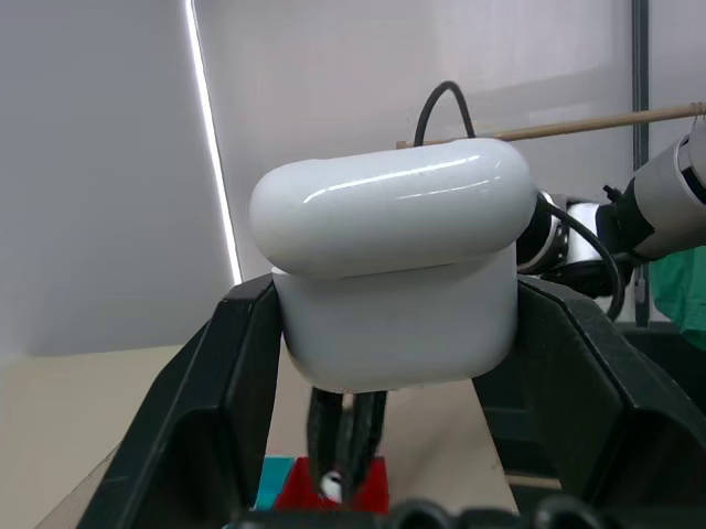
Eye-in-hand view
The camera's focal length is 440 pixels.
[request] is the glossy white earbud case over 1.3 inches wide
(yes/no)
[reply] Yes.
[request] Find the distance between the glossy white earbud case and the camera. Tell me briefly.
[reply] Roughly 3.4 inches.
